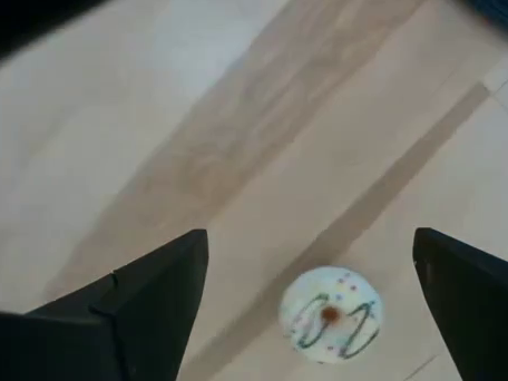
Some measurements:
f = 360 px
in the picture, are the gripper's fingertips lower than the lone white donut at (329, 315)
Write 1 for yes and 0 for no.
0

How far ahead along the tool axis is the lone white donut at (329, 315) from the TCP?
about 0.053m

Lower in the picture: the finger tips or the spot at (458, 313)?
the spot at (458, 313)

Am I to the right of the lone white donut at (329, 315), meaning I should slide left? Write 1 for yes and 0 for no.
0

